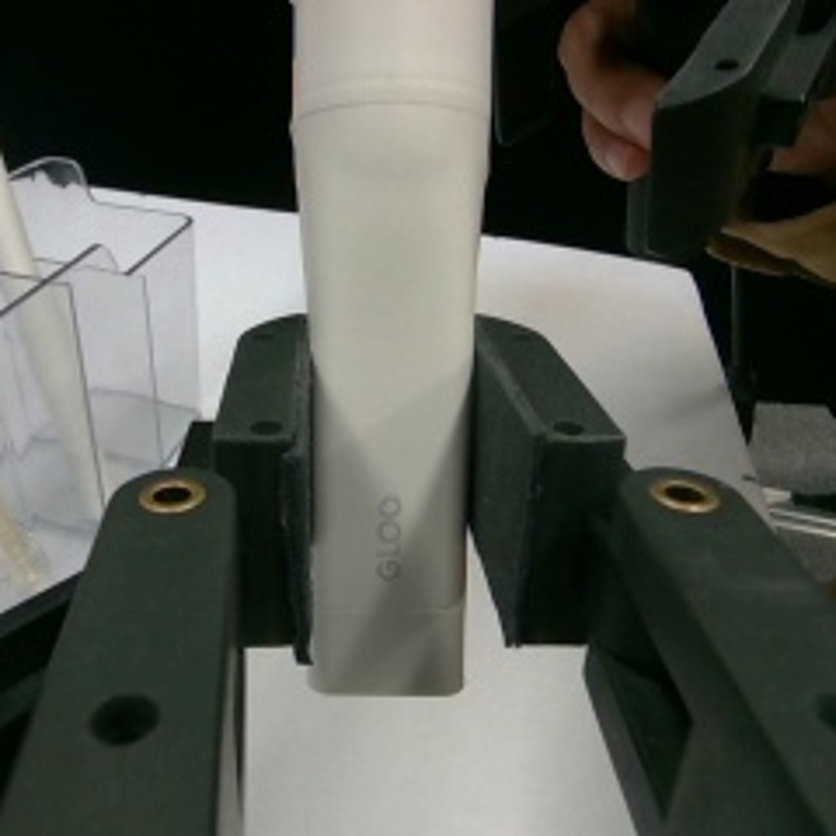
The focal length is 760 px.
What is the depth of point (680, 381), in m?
0.365
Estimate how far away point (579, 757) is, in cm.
20.2
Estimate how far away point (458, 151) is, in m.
0.082
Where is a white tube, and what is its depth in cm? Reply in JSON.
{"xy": [391, 60], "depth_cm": 7.8}
